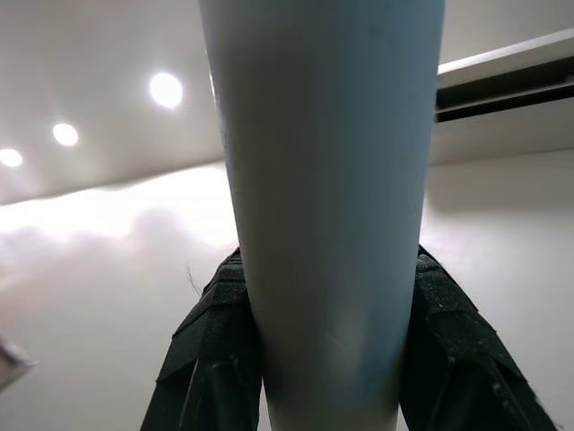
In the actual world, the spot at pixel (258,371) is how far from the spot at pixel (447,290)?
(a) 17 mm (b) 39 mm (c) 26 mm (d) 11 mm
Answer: (b)
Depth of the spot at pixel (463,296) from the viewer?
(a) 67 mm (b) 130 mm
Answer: (a)
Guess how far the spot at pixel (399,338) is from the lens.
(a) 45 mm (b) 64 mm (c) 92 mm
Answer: (b)
